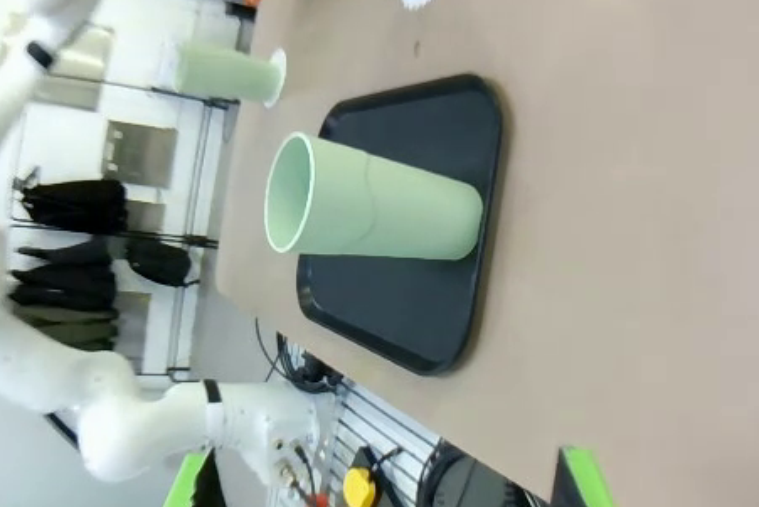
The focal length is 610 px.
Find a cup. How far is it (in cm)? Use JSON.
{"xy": [339, 199], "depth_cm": 40.6}
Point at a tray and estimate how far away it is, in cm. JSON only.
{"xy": [406, 309], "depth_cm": 56.9}
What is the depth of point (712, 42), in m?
0.308
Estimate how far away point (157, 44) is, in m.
3.838
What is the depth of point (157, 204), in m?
4.019
